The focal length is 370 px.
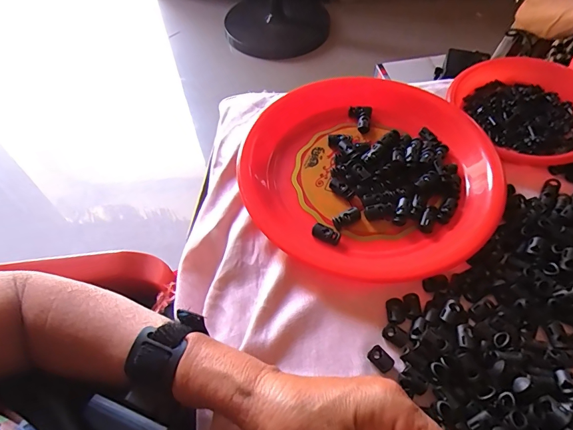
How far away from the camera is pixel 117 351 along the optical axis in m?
0.253

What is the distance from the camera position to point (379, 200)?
0.364 m

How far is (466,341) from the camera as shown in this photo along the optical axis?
0.283 m

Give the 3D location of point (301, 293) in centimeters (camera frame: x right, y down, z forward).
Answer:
(1.3, 6.9, 32.3)

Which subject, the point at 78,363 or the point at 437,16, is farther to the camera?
the point at 437,16

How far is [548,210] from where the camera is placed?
0.356 metres

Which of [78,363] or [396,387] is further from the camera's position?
[78,363]

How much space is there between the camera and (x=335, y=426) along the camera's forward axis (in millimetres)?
204

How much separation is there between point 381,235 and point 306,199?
83 mm

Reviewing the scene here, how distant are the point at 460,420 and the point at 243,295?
19.0 cm

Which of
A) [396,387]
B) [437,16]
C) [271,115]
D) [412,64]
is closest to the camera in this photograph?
[396,387]

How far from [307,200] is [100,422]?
0.249 meters

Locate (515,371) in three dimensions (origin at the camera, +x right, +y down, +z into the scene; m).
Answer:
(0.167, 0.114, 0.269)

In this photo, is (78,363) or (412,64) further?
(412,64)

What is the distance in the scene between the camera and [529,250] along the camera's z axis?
32.8cm

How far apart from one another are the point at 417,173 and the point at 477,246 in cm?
9.3

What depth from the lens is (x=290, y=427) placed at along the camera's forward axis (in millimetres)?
202

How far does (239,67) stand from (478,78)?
99.7 centimetres

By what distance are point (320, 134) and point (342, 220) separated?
0.122 m

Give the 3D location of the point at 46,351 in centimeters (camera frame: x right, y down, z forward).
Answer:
(-17.3, 9.8, 26.7)

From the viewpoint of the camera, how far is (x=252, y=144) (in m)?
0.403

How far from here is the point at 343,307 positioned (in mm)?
319

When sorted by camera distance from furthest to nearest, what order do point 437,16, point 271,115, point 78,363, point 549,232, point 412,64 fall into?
point 437,16, point 412,64, point 271,115, point 549,232, point 78,363
